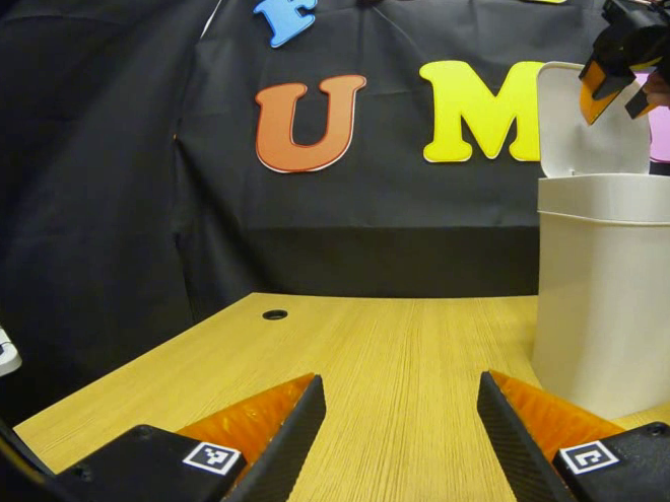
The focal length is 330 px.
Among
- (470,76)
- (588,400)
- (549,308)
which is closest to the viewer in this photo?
(588,400)

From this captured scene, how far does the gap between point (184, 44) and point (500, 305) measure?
1.209 m

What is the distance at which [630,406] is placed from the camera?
17.7 cm

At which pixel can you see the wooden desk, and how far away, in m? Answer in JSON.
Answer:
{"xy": [382, 361], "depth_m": 0.413}

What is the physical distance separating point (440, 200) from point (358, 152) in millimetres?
224

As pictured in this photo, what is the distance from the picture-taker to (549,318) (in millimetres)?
297

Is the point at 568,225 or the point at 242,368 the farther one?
the point at 242,368

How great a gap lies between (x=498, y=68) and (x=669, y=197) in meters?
0.661

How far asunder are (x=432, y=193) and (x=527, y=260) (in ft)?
0.863

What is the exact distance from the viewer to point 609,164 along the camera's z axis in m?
0.300

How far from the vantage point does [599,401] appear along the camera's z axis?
191 mm

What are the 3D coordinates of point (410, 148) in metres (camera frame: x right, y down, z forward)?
(0.161, -0.262, 0.678)

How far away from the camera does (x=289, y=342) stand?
489mm

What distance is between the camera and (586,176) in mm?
198

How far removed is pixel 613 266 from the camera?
7.03 inches

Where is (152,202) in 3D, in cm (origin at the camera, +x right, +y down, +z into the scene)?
(-49.0, -14.0, 75.4)

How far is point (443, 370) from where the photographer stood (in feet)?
1.217
